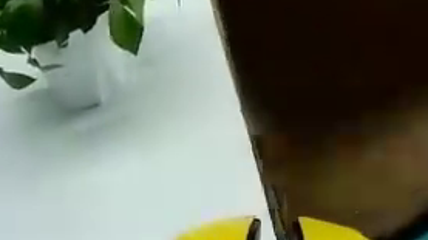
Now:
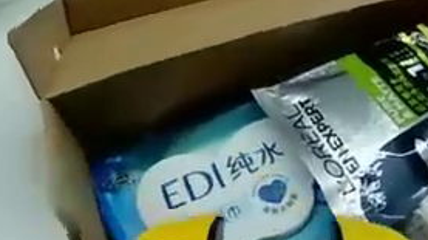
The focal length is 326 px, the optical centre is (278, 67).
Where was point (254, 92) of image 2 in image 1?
out of view
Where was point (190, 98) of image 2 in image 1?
[407, 223]
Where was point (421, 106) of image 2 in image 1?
out of view
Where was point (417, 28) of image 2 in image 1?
out of view
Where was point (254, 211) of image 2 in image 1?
out of view
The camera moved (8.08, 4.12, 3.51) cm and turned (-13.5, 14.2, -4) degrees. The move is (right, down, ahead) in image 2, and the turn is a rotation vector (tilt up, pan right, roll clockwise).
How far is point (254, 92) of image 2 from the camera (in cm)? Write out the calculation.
Match in image 1: out of view, so can't triangulate
Estimated depth ~ 20.0 cm
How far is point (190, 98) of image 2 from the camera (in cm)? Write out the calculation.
Match in image 1: (407, 223)
Lens distortion: too large to triangulate
Estimated depth ~ 18.7 cm
